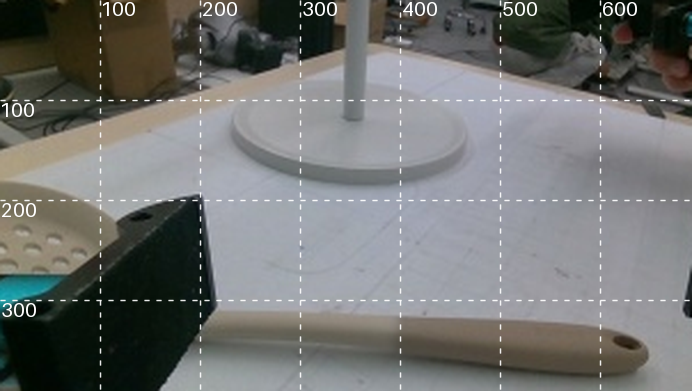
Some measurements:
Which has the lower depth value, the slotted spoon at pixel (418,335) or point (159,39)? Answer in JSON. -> {"result": "slotted spoon at pixel (418,335)"}
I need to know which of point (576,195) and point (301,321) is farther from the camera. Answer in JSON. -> {"result": "point (576,195)"}
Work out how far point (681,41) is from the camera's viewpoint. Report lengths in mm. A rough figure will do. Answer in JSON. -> {"result_mm": 332}
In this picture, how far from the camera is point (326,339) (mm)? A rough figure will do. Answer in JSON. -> {"result_mm": 230}
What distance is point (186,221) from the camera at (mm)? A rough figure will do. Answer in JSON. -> {"result_mm": 81}
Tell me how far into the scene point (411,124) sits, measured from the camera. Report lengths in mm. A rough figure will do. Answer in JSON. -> {"result_mm": 452}
